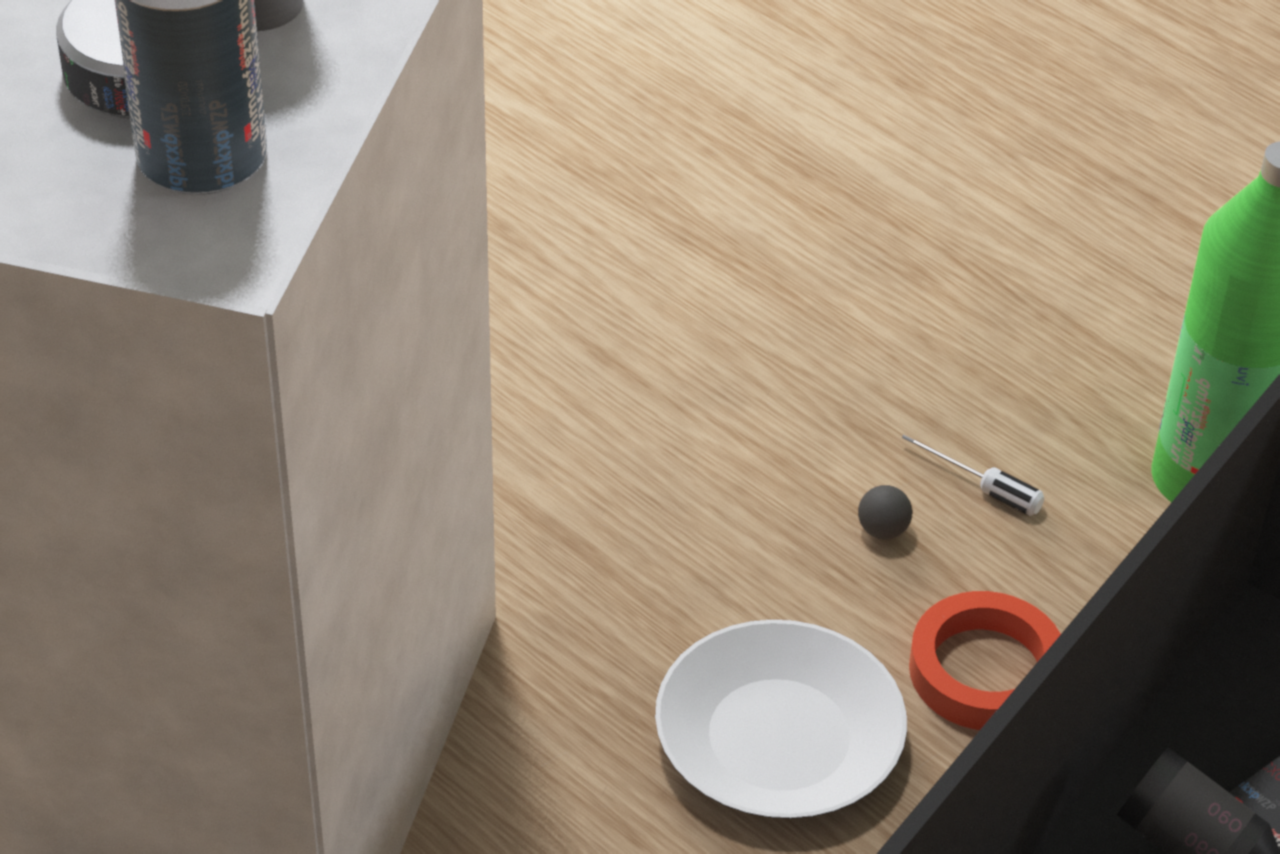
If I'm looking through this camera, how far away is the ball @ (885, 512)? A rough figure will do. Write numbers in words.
Two hundred four centimetres
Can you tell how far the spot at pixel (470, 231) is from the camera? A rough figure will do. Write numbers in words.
One hundred seventy centimetres
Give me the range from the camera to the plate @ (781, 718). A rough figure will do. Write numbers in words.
One hundred ninety-four centimetres
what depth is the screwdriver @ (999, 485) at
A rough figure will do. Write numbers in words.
Two hundred eight centimetres
